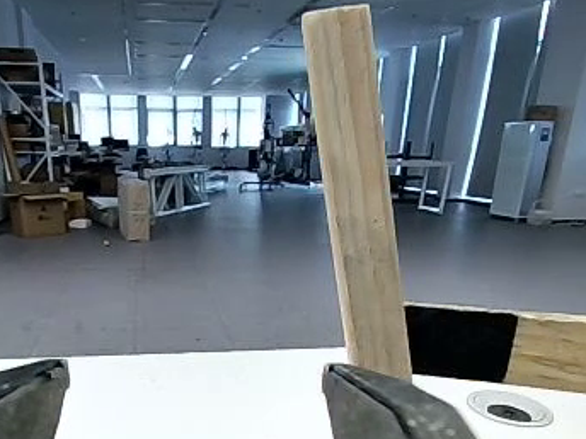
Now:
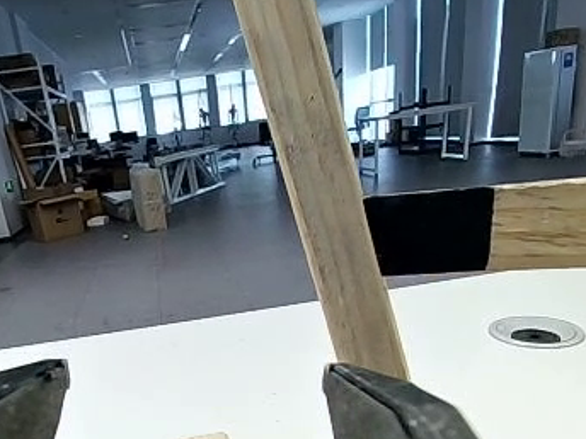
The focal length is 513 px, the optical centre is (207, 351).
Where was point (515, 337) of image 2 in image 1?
[490, 411]
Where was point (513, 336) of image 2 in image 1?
[489, 409]
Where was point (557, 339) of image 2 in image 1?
[528, 418]
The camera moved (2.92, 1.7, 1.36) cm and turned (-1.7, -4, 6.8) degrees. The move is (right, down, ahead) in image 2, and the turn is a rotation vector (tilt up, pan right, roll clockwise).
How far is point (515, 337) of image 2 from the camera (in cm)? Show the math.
Match in image 1: (490, 411)
Lens distortion: small
Without the rotation = (490, 411) rotated by (1.7, 4, -6.8) degrees = (542, 360)
Parallax in x = 542 - 515 = 27 px
Pixels from centre = 542 - 207 = 335 px
Depth = (focal length * move right - pixels from centre * move ahead) / parallax = (513 * 2.92 - 335 * 1.36) / 27 = (1497.96 - 455.6) / 27 = 1042.36 / 27 = 38.6 cm
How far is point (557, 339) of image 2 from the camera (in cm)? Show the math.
Match in image 1: (528, 418)
Lens distortion: small
Without the rotation = (528, 418) rotated by (1.7, 4, -6.8) degrees = (584, 363)
Parallax in x = 584 - 557 = 27 px
Pixels from centre = 584 - 207 = 377 px
Depth = (focal length * move right - pixels from centre * move ahead) / parallax = (513 * 2.92 - 377 * 1.36) / 27 = (1497.96 - 512.72) / 27 = 985.24 / 27 = 36.5 cm
